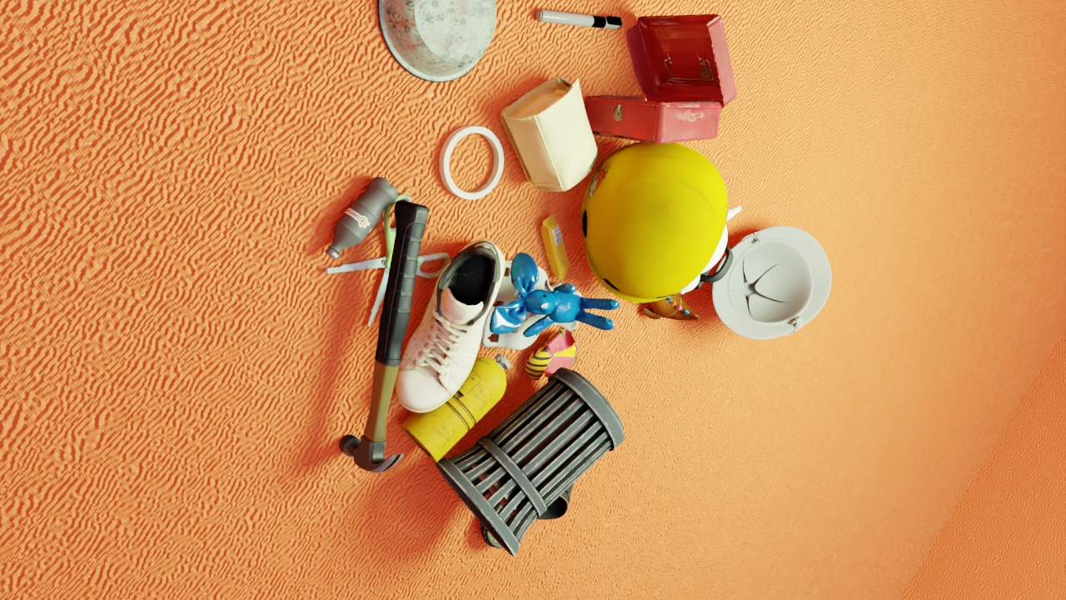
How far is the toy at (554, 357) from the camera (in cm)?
114.3
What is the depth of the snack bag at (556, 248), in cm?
109.8
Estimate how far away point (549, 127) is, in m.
0.97
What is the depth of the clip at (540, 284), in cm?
107.8
